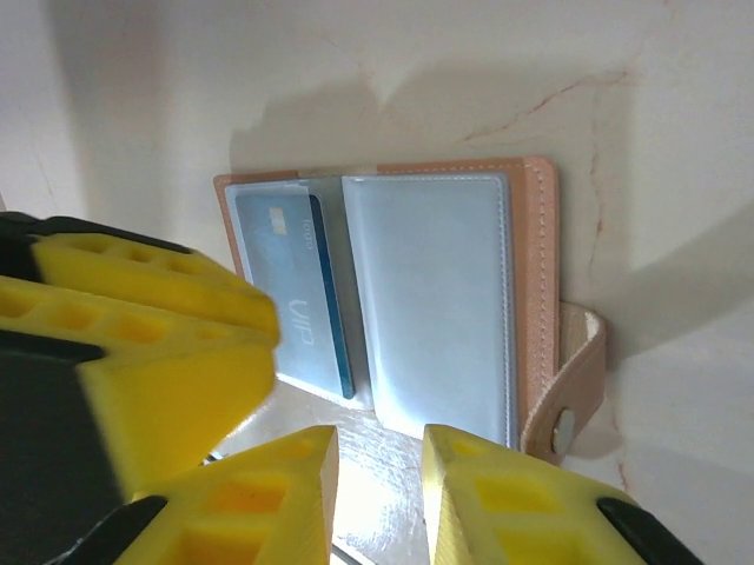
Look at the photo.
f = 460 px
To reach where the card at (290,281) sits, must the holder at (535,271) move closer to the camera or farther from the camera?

farther

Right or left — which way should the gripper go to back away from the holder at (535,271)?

left

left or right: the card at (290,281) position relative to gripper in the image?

left

